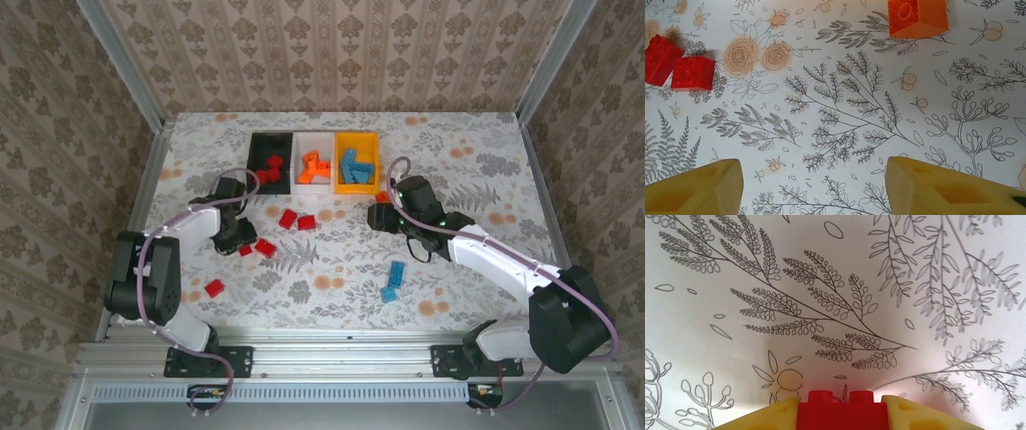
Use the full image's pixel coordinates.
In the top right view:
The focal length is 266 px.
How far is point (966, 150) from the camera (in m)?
0.179
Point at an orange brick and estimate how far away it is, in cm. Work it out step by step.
Location: (918, 9)
Edges: (889, 12), (947, 9)
Size in the image = sqrt((947 - 889)^2 + (12 - 9)^2) = 58 px
Physical size ≈ 4.2 cm
Distance = focal length * physical size / size in the image = 266 * 4.2 / 58 = 19.3 cm
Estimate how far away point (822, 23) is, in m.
0.243
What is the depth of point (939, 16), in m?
0.190
